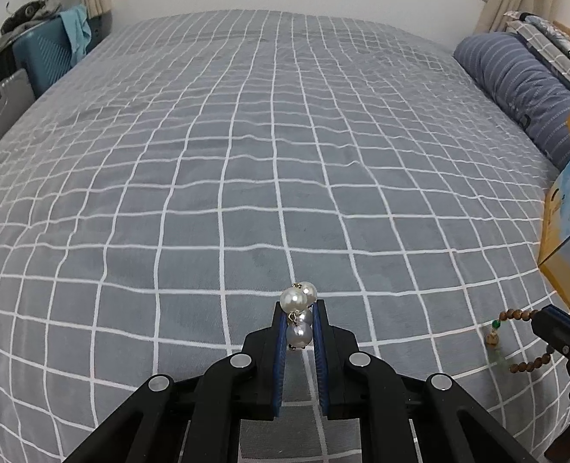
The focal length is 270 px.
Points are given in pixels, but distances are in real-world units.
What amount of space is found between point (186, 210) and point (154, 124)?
0.598 feet

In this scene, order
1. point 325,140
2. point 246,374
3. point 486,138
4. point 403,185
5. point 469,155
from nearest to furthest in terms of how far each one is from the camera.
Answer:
point 246,374 → point 403,185 → point 325,140 → point 469,155 → point 486,138

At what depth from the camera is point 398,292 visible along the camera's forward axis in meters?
0.183

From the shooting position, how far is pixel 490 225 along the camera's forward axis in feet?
0.762

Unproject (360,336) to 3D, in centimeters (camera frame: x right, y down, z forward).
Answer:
(4.9, 6.9, 16.1)

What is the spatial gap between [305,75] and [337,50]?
0.293m

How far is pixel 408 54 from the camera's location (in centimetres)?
70.8

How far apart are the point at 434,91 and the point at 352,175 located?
51.9 centimetres

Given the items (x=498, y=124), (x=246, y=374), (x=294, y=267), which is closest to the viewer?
(x=246, y=374)

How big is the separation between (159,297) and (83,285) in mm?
69

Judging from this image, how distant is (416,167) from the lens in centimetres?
27.6

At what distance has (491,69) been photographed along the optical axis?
58.5 cm

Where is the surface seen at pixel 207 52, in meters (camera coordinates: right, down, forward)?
(-0.201, -0.457, 0.544)

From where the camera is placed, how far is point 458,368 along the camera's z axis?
14.5cm

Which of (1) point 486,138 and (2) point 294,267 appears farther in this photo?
(1) point 486,138

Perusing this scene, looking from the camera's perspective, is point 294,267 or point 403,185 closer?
point 294,267

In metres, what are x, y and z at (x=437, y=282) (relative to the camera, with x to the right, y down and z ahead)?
(0.125, 0.041, 0.189)

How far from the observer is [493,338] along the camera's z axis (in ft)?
0.505

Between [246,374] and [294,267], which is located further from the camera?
[294,267]

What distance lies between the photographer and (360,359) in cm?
7.3

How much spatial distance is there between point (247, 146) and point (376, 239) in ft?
0.535

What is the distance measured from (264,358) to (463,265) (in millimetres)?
206

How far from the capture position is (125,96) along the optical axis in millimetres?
377
